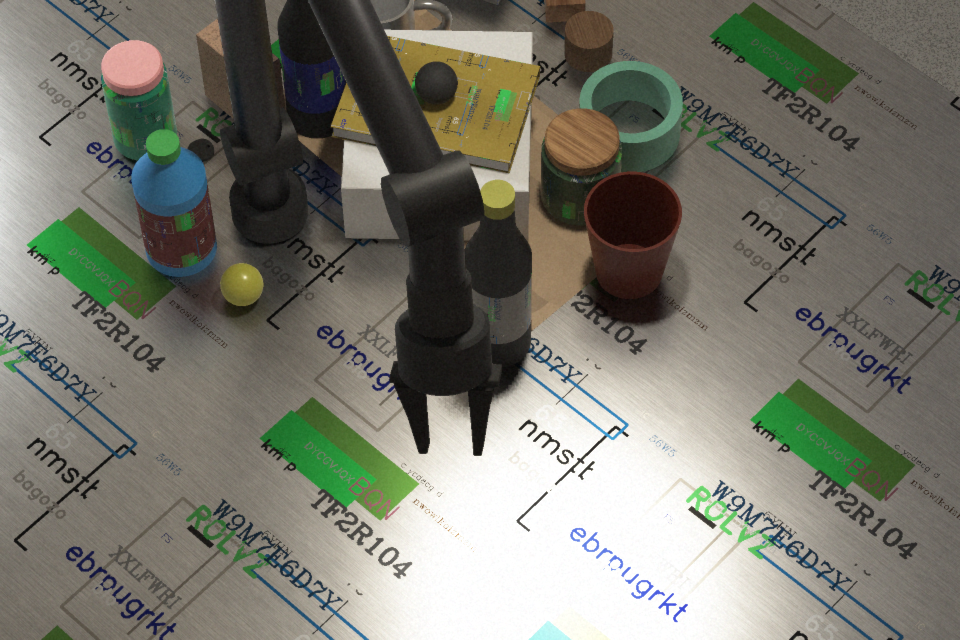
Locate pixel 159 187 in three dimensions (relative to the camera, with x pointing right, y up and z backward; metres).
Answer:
(-0.288, 0.119, -2.448)

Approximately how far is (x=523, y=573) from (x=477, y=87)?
471mm

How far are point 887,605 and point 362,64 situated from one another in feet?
2.33

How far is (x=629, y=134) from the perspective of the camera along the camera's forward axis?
257.7 centimetres

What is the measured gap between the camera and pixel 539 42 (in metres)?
2.70

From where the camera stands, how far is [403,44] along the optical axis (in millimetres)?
2575

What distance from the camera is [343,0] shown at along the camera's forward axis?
2012 millimetres

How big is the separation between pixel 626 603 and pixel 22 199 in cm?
71.2

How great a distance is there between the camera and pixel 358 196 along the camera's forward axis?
2515 millimetres

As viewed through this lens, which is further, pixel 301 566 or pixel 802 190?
pixel 802 190

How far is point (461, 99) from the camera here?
8.329 ft

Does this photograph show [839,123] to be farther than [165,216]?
Yes

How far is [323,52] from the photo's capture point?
2531mm

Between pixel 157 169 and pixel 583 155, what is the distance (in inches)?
15.35

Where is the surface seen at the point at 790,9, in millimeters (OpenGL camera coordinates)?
(310, 310, -2719)

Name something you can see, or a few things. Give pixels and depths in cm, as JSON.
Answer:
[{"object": "bottle", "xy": [502, 274], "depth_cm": 237.2}]

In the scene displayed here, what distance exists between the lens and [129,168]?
2.62 m
